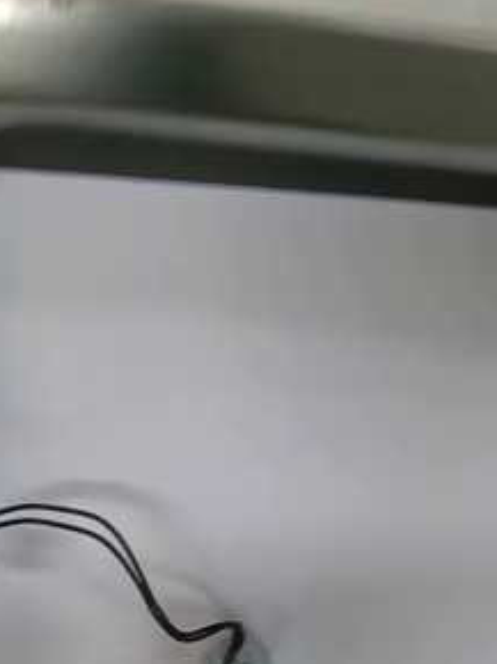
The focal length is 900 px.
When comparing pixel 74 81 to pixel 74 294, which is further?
pixel 74 294

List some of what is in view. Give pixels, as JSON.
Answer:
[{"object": "black cable", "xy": [74, 527]}]

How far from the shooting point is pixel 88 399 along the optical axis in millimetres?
142

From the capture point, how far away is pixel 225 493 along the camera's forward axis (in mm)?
151

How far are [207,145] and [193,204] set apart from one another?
0.012m

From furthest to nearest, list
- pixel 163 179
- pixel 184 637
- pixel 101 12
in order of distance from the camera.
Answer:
pixel 184 637
pixel 163 179
pixel 101 12

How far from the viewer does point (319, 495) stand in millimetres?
153

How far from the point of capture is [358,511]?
15.5 cm

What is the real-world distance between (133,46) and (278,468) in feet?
0.245

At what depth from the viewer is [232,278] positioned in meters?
0.139

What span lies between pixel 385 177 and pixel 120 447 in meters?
0.059

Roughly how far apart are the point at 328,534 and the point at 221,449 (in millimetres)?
26

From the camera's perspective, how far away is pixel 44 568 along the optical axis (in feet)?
0.494

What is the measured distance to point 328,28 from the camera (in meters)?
0.104

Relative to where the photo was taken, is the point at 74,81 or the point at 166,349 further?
the point at 166,349

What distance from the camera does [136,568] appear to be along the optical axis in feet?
0.500

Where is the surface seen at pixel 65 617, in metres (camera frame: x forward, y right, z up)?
(0.154, -0.032, -0.050)

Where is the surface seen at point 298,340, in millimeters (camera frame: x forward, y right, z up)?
(144, 8, -2)
